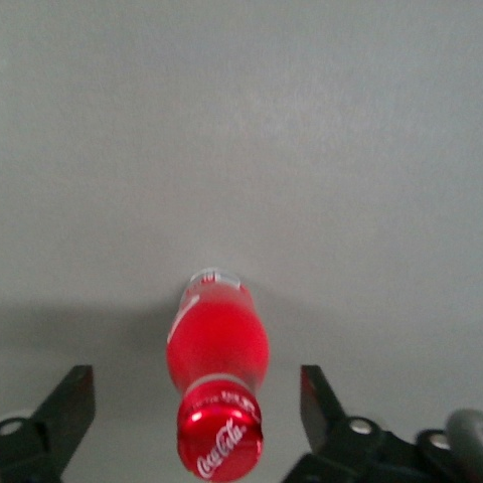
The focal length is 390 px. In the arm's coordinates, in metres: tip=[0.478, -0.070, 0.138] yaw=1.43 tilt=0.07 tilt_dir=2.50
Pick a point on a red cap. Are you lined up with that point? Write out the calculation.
Red cap: pixel (219, 441)
Spot straight below the gripper: (192, 375)
Offset right in the image: about 0.009 m
Offset up in the image: about -0.004 m
Image right, in the arm's axes = (cos(yaw), sin(yaw)) = (cos(1.43), sin(1.43)) = (0.140, 0.990)
Image up, in the arm's axes = (-sin(yaw), cos(yaw)) = (-0.990, 0.140)
Move = offset right * image right + offset up * image up = 0.009 * (0.140, 0.990) + (-0.004) * (-0.990, 0.140) = (0.005, 0.008) m
Goal = tip + move = (0.478, -0.070) + (0.005, 0.008) = (0.483, -0.062) m
Distance to move = sqrt(0.005^2 + 0.008^2) = 0.009 m
Lined up (within 0.02 m)? 0.009 < 0.02, so yes
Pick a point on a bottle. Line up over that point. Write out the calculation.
Bottle: pixel (217, 346)
Spot straight below the gripper: (192, 375)
Offset right in the image: about 0.010 m
Offset up in the image: about 0.009 m
Image right, in the arm's axes = (cos(yaw), sin(yaw)) = (cos(1.43), sin(1.43)) = (0.140, 0.990)
Image up, in the arm's axes = (-sin(yaw), cos(yaw)) = (-0.990, 0.140)
Move = offset right * image right + offset up * image up = 0.010 * (0.140, 0.990) + 0.009 * (-0.990, 0.140) = (-0.008, 0.011) m
Goal = tip + move = (0.478, -0.070) + (-0.008, 0.011) = (0.470, -0.059) m
Distance to move = sqrt((-0.008)^2 + 0.011^2) = 0.014 m
Lined up to begin with (within 0.02 m)? 0.014 < 0.02, so yes
